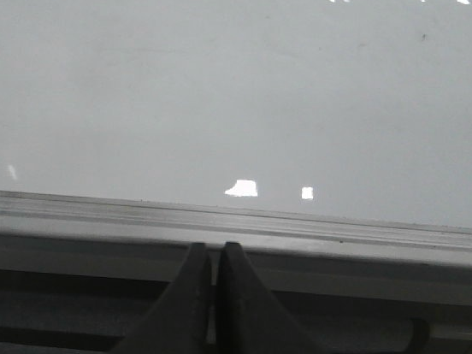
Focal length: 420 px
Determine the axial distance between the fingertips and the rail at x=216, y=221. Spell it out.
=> Seven centimetres
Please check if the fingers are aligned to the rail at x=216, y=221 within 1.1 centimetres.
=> No
